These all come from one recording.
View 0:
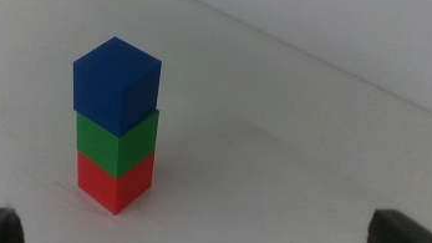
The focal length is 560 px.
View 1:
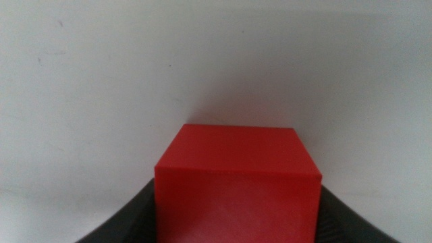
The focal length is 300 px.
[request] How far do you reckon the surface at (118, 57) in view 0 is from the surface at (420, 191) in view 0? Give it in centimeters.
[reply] 35.6
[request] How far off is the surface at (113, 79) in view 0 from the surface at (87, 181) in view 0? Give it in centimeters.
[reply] 13.4
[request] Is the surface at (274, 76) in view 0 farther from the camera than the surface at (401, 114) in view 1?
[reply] Yes.
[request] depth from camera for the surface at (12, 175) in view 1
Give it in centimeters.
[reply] 15.2
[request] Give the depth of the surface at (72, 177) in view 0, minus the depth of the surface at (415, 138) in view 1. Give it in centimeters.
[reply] 40.6
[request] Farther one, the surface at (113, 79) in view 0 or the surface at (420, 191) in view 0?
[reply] surface at (420, 191) in view 0
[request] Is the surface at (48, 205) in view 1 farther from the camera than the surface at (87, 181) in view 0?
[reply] No.
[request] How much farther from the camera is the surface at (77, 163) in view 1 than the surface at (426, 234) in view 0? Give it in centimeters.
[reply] 3.7
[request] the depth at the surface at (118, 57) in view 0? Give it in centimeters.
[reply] 44.1
